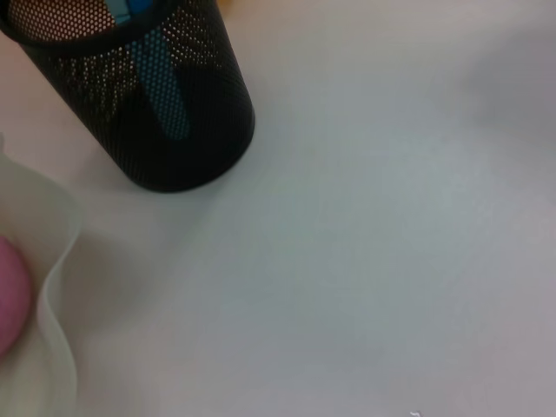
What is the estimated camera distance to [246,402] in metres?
0.217

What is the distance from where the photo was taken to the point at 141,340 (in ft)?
0.781

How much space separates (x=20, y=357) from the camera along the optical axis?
0.776 feet

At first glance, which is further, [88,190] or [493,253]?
[88,190]

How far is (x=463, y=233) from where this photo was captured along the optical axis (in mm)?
232

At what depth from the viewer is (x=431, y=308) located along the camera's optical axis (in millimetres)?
219

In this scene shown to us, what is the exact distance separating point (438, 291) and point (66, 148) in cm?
21.4

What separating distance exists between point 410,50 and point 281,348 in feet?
0.566

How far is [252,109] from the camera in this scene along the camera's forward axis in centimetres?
28.1

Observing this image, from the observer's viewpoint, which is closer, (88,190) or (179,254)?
(179,254)

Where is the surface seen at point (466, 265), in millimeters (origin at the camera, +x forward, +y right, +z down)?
(225, 82, 23)

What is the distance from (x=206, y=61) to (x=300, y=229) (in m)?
0.086

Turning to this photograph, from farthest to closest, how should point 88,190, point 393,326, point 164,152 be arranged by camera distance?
point 88,190, point 164,152, point 393,326

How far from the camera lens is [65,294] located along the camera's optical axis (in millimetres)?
257

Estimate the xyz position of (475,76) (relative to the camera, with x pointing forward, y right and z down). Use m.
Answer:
(0.270, 0.103, -0.068)

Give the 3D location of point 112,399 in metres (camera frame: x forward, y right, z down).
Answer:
(0.228, -0.068, 0.081)

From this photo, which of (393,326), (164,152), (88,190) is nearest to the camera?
(393,326)

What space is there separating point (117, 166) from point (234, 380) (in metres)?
0.135

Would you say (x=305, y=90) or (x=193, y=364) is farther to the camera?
(x=305, y=90)

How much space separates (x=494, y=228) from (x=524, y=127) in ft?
0.182

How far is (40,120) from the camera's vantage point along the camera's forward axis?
0.318 meters

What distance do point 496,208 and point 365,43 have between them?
12.0 centimetres

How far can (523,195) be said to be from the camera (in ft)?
0.769
